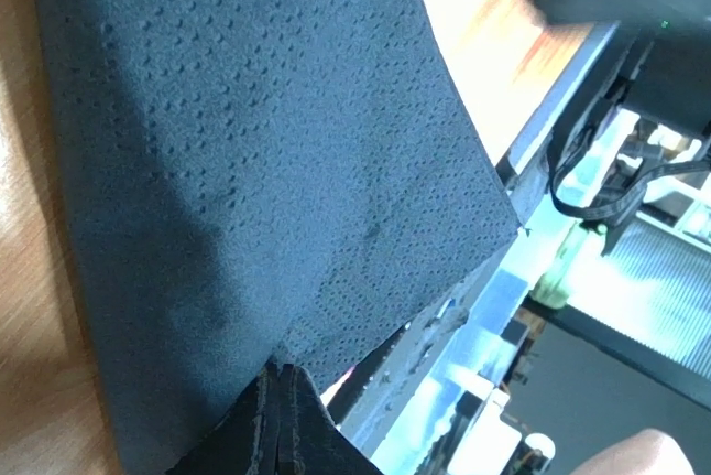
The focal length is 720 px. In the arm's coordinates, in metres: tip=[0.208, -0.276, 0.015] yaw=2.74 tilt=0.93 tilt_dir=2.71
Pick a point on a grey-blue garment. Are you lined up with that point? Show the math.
Grey-blue garment: pixel (286, 203)
Spot straight below the gripper: (235, 355)
Gap right in the image ≈ 0.003 m
Gap up in the image ≈ 0.050 m
Image right, in the arm's axes = (cos(yaw), sin(yaw)) = (cos(2.74), sin(2.74)) = (-0.920, 0.391)
Image up, in the arm's axes = (-sin(yaw), cos(yaw)) = (-0.391, -0.920)
Move = gap right · image right + gap up · image up = 0.003 · (-0.920, 0.391) + 0.050 · (-0.391, -0.920) = (-0.022, -0.045) m
Goal = tip + move = (0.208, -0.276) + (-0.022, -0.045) = (0.186, -0.321) m
Length of the move = √((-0.022)² + (-0.045)²) = 0.050 m
Lined up (within 0.02 m)? 0.050 ≥ 0.02, so no
